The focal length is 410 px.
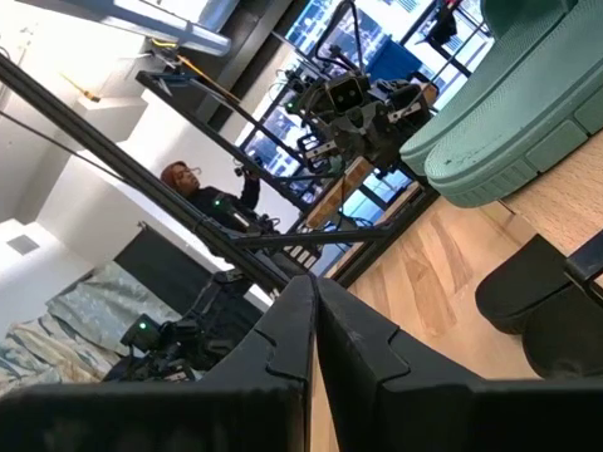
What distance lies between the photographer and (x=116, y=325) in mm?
3327

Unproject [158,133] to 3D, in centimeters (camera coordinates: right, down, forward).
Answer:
(-143.1, -92.4, 405.4)

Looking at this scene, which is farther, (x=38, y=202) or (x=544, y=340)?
(x=38, y=202)

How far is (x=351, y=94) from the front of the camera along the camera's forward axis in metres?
0.590

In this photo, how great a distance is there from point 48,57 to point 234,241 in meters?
2.851

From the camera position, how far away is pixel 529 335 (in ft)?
1.027

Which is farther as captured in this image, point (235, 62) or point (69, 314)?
point (235, 62)

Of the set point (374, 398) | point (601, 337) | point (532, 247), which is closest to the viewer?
point (374, 398)

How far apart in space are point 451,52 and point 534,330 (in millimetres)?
3868

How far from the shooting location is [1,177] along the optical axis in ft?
11.083

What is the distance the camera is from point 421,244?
0.667 metres

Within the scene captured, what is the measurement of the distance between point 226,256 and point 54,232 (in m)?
3.815

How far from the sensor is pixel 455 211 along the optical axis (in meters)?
0.641

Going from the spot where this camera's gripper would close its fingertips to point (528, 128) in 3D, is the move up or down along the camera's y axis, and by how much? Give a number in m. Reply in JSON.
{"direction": "up", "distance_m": 0.064}

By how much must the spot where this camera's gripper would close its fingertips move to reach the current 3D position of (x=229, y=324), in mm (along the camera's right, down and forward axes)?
(-187, 227, 908)

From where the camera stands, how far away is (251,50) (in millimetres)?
4163

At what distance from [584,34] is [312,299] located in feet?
0.709

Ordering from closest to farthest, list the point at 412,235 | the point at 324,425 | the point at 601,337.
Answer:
the point at 601,337, the point at 324,425, the point at 412,235

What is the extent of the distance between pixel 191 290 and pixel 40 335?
116.0 cm

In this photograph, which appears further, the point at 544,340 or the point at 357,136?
the point at 357,136

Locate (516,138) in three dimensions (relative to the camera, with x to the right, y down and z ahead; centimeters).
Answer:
(10.1, -4.1, 19.7)

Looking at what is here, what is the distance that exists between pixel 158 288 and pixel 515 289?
3.459 metres

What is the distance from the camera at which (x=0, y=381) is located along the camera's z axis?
8.552 feet

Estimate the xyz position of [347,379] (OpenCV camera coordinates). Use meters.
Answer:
(0.009, 0.029, 0.079)

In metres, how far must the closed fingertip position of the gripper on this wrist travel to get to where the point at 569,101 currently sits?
0.154

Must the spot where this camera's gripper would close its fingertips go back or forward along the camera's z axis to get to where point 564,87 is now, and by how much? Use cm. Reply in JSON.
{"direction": "forward", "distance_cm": 8.1}

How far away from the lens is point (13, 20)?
93.33 inches
